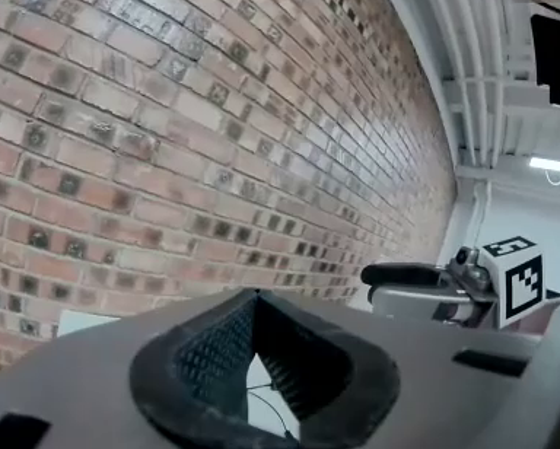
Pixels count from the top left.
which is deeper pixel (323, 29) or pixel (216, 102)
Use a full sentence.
Of pixel (323, 29) and pixel (216, 102), the one farther from the camera is pixel (323, 29).

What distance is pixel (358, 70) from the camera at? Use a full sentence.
The distance from the camera to pixel (358, 70) comes out to 28.2 inches.

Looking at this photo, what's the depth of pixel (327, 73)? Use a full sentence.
In this image, the depth of pixel (327, 73) is roughly 24.4 inches.

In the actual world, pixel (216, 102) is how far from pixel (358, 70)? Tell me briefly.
The estimated distance from pixel (358, 70) to pixel (216, 102) is 24.8 inches.

